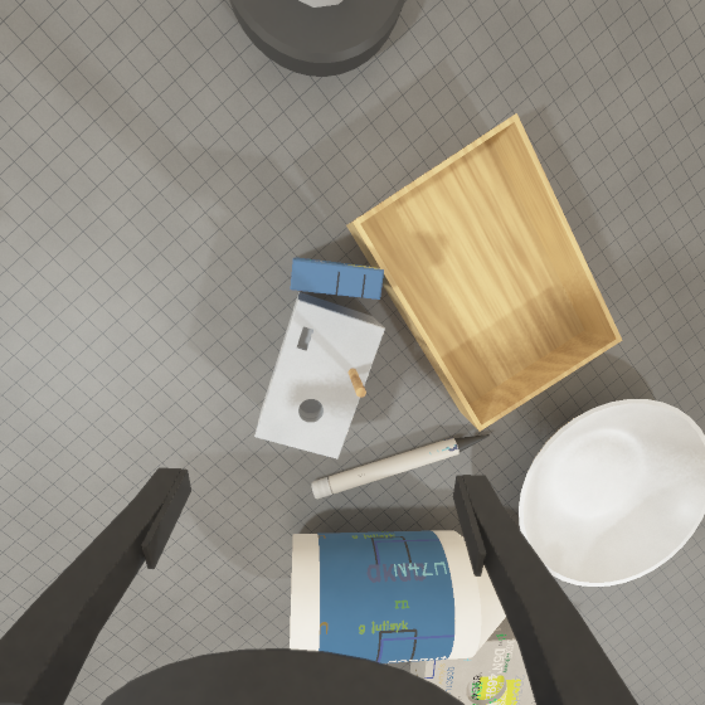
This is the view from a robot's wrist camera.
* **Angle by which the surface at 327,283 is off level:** 0 degrees
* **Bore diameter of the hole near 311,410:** 0.5 in
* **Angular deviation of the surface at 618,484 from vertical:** 90 degrees
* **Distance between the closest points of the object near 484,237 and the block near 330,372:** 0.6 in
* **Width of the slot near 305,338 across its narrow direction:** 0.2 in
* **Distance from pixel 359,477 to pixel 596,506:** 6.7 in
